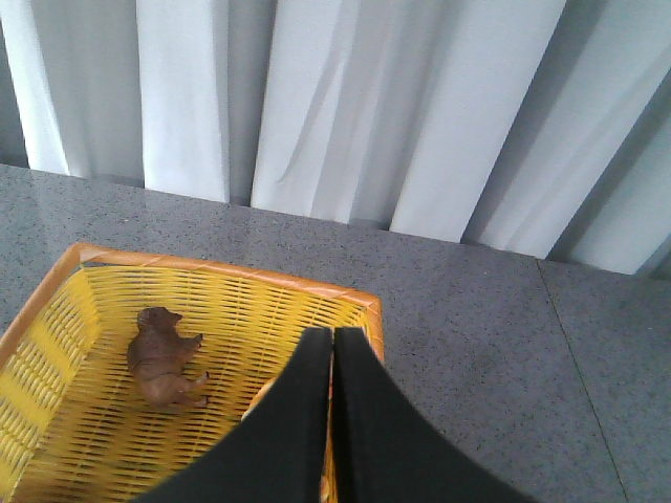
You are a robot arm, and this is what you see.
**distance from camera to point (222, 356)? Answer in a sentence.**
The camera is separated from point (222, 356) by 0.474 m.

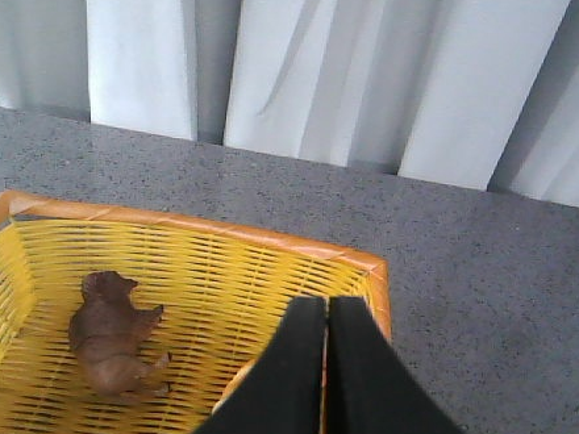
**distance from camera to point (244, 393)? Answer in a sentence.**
The camera is separated from point (244, 393) by 0.083 m.

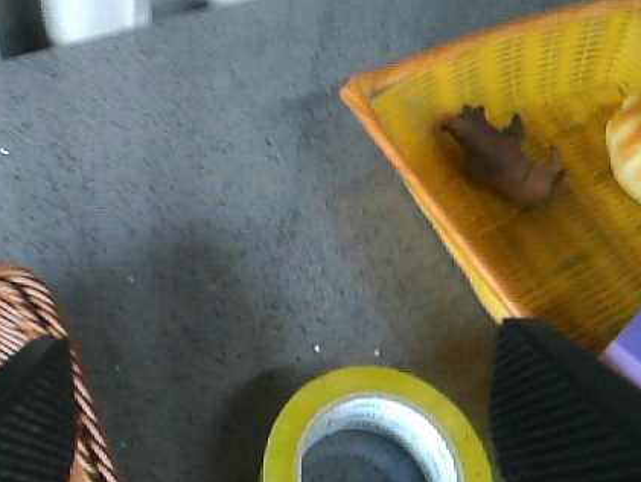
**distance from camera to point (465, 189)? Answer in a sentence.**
The camera is separated from point (465, 189) by 0.523 m.

